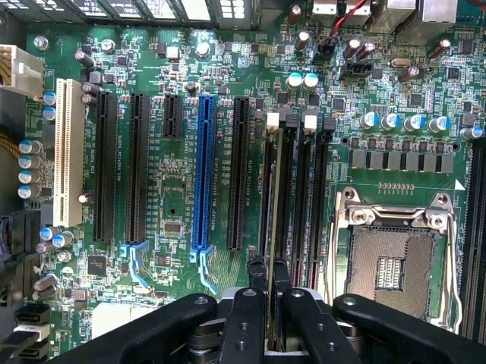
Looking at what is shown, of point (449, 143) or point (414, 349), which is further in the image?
point (449, 143)

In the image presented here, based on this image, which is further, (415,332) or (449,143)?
(449,143)

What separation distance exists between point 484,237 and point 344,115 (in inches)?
4.44

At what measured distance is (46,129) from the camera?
0.182 m

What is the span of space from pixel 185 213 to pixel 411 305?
5.94 inches

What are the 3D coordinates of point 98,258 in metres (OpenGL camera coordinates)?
(-0.091, -0.046, -0.188)

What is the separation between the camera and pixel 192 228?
17.8cm

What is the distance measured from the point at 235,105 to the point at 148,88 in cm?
5.6

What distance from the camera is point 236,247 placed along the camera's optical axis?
0.178 m

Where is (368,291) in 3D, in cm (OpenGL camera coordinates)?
(7.7, -6.5, -18.2)

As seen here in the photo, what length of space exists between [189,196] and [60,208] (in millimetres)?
74

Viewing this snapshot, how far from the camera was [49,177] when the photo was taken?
0.186 metres

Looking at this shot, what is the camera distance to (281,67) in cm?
17.9

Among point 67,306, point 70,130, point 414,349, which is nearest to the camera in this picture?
point 414,349

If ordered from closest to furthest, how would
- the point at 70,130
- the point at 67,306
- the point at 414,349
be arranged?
the point at 414,349
the point at 70,130
the point at 67,306

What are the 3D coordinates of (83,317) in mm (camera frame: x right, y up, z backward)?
(-103, -85, -191)

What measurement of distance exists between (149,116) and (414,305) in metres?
0.199

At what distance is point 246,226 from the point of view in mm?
184

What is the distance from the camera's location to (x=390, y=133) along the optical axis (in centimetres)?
17.9

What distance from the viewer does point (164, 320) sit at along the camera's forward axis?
8.9 cm

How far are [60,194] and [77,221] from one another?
0.019 metres

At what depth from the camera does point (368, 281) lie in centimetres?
18.2
